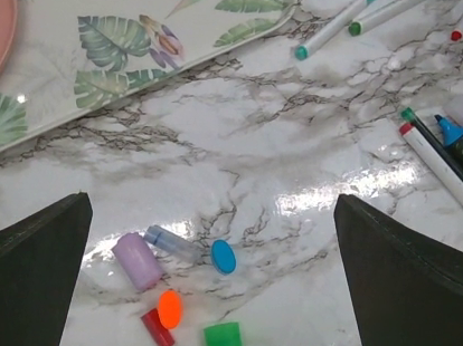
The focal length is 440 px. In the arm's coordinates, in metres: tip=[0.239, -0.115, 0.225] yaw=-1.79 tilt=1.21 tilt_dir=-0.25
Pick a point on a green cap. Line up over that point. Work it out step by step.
Green cap: at (224, 345)
Spot straight below the gripper: (204, 260)
Gap right in the image ≈ 0.016 m
Gap up in the image ≈ -0.062 m
Image right, in the arm's axes = (cos(yaw), sin(yaw)) = (cos(-1.79), sin(-1.79)) = (-0.217, -0.976)
Image up, in the arm's axes = (-sin(yaw), cos(yaw)) = (0.976, -0.217)
Move = gap right × image right + gap up × image up = 0.016 × (-0.217, -0.976) + (-0.062) × (0.976, -0.217) = (-0.064, -0.002) m
Target = tip + move = (0.239, -0.115) + (-0.064, -0.002) = (0.175, -0.117) m
Distance to move = √((-0.064)² + (-0.002)²) = 0.064 m
Lined up already (within 0.02 m)? 0.064 ≥ 0.02, so no
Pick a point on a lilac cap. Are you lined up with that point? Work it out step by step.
Lilac cap: at (134, 256)
Spot straight below the gripper: (204, 260)
Gap right in the image ≈ -0.053 m
Gap up in the image ≈ 0.002 m
Image right, in the arm's axes = (cos(yaw), sin(yaw)) = (cos(-1.79), sin(-1.79)) = (-0.217, -0.976)
Image up, in the arm's axes = (-sin(yaw), cos(yaw)) = (0.976, -0.217)
Move = gap right × image right + gap up × image up = -0.053 × (-0.217, -0.976) + 0.002 × (0.976, -0.217) = (0.013, 0.051) m
Target = tip + move = (0.239, -0.115) + (0.013, 0.051) = (0.252, -0.064) m
Distance to move = √(0.013² + 0.051²) = 0.053 m
Lined up (within 0.02 m)? 0.053 ≥ 0.02, so no
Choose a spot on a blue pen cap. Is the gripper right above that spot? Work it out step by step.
Blue pen cap: at (453, 132)
Spot straight below the gripper: (204, 260)
Gap right in the image ≈ 0.215 m
Gap up in the image ≈ 0.107 m
Image right, in the arm's axes = (cos(yaw), sin(yaw)) = (cos(-1.79), sin(-1.79)) = (-0.217, -0.976)
Image up, in the arm's axes = (-sin(yaw), cos(yaw)) = (0.976, -0.217)
Move = gap right × image right + gap up × image up = 0.215 × (-0.217, -0.976) + 0.107 × (0.976, -0.217) = (0.058, -0.233) m
Target = tip + move = (0.239, -0.115) + (0.058, -0.233) = (0.297, -0.348) m
Distance to move = √(0.058² + (-0.233)²) = 0.240 m
Lined up (within 0.02 m)? 0.240 ≥ 0.02, so no
